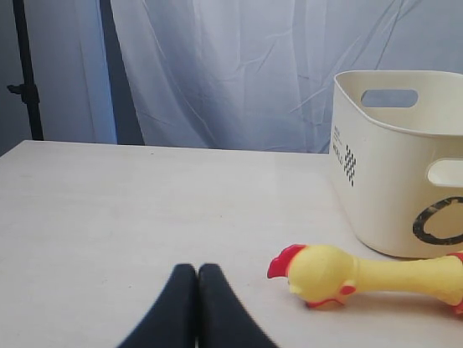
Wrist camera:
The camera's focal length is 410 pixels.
Is the gap between the fingertips and the long yellow rubber chicken smaller than 0.4m? Return JSON.
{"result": true}
